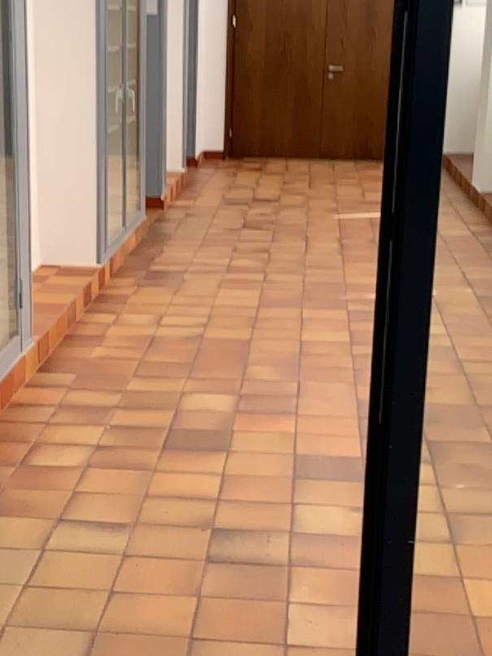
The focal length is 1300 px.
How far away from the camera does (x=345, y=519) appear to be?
409 cm

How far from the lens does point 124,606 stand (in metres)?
3.49

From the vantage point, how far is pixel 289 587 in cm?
363

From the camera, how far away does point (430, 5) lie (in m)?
2.00

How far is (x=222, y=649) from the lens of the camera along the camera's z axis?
3.28 m
